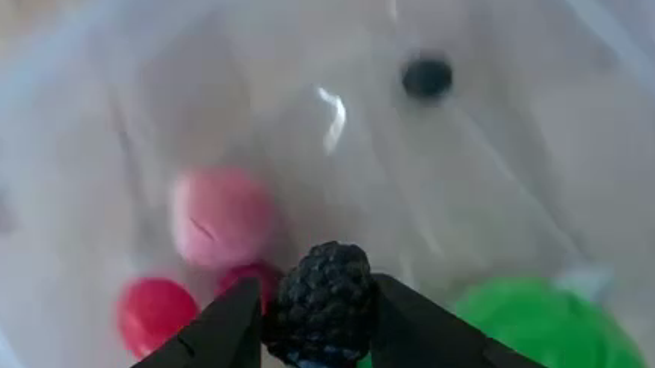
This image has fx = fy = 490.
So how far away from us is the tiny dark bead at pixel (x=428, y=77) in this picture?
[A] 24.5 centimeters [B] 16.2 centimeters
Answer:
[B]
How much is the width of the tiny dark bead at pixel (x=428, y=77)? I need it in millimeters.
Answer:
17 millimeters
